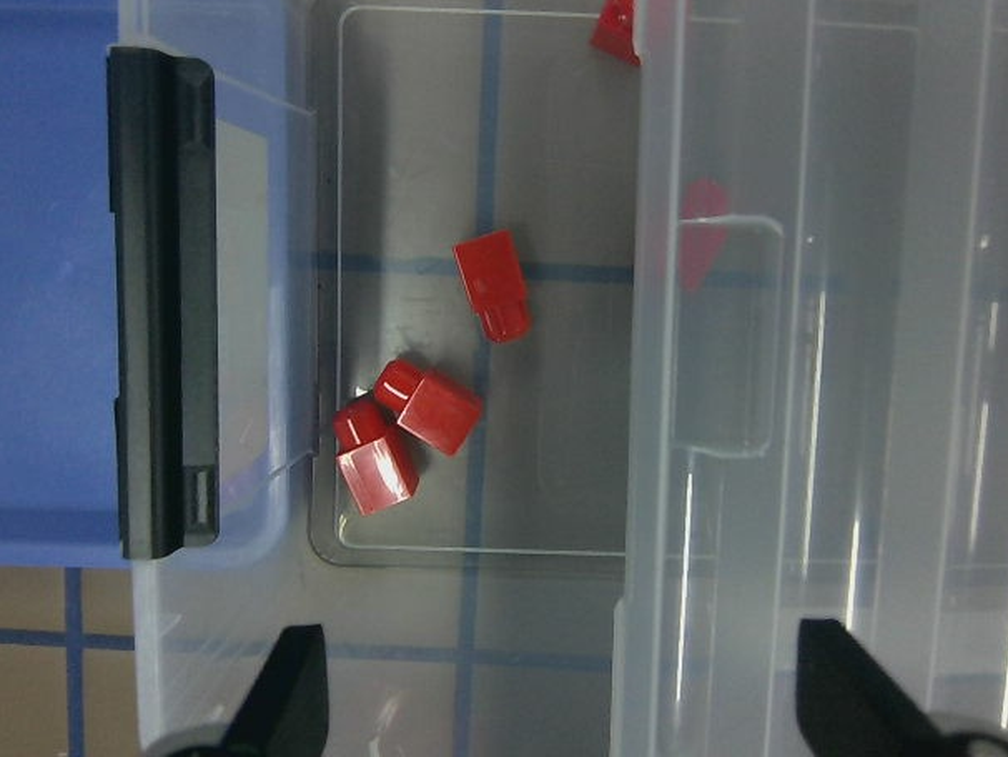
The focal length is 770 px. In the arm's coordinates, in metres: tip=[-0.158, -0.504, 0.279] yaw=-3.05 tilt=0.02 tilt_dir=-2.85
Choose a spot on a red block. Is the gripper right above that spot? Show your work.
Red block: pixel (438, 411)
Going straight down, the gripper lands at: (511, 405)
Offset right in the image ≈ -0.040 m
Offset up in the image ≈ 0.004 m
Image right, in the arm's axes = (cos(yaw), sin(yaw)) = (cos(-3.05), sin(-3.05)) = (-0.996, -0.091)
Image up, in the arm's axes = (-sin(yaw), cos(yaw)) = (0.091, -0.996)
Move = offset right * image right + offset up * image up = -0.040 * (-0.996, -0.091) + 0.004 * (0.091, -0.996) = (0.040, 0.000) m
New position = tip + move = (-0.158, -0.504) + (0.040, 0.000) = (-0.118, -0.504) m
Distance to move = sqrt(0.040^2 + 0.000^2) = 0.040 m
Lined up (within 0.02 m)? 0.040 >= 0.02, so no
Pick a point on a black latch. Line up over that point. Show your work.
Black latch: pixel (162, 95)
Going straight down, the gripper lands at: (511, 405)
Offset right in the image ≈ -0.122 m
Offset up in the image ≈ 0.139 m
Image right, in the arm's axes = (cos(yaw), sin(yaw)) = (cos(-3.05), sin(-3.05)) = (-0.996, -0.091)
Image up, in the arm's axes = (-sin(yaw), cos(yaw)) = (0.091, -0.996)
Move = offset right * image right + offset up * image up = -0.122 * (-0.996, -0.091) + 0.139 * (0.091, -0.996) = (0.134, -0.127) m
New position = tip + move = (-0.158, -0.504) + (0.134, -0.127) = (-0.024, -0.631) m
Distance to move = sqrt(0.134^2 + (-0.127)^2) = 0.185 m
Lined up before the move (within 0.02 m)? 0.185 >= 0.02, so no
